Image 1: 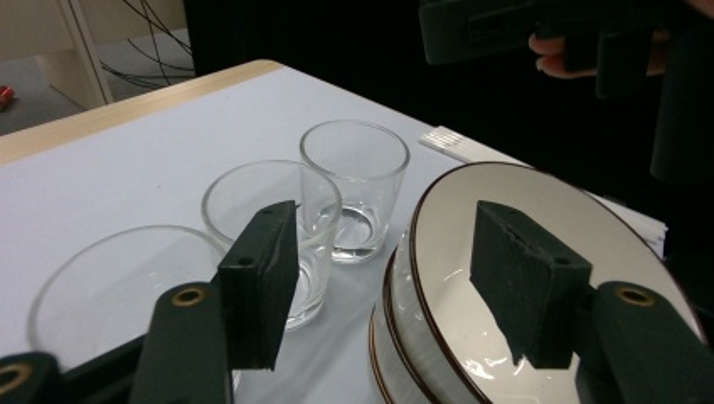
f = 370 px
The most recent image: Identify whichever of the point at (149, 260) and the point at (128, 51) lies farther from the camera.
point at (128, 51)

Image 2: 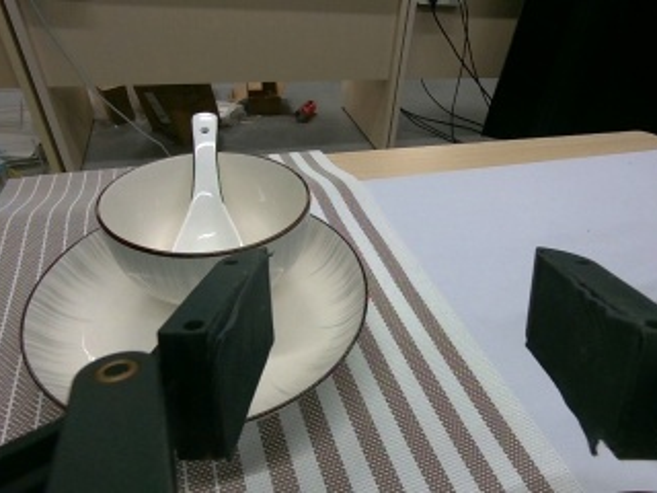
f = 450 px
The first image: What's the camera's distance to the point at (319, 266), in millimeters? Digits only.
207

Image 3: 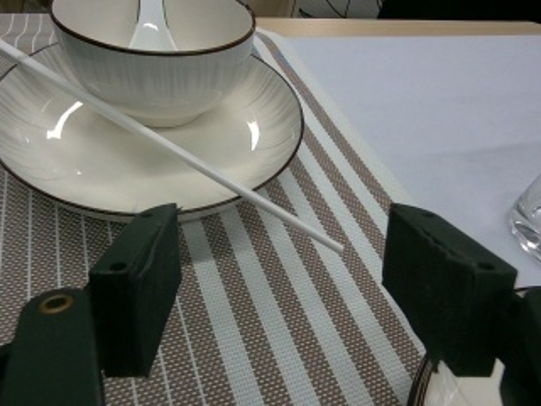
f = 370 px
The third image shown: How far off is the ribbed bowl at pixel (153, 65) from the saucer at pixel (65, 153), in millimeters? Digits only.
84

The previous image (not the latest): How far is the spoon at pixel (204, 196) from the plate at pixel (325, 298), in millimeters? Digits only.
100

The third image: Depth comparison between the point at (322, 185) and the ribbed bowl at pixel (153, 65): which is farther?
point at (322, 185)

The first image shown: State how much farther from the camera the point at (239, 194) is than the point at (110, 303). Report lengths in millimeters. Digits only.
43

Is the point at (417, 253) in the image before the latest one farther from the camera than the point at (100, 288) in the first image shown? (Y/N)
Y

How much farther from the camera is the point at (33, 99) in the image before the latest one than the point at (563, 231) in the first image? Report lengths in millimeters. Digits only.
1224

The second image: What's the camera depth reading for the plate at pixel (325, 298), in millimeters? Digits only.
281

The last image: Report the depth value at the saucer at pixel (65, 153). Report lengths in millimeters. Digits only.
211

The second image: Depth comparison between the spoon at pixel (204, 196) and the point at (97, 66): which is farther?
point at (97, 66)

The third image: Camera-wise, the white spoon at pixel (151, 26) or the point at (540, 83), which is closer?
white spoon at pixel (151, 26)

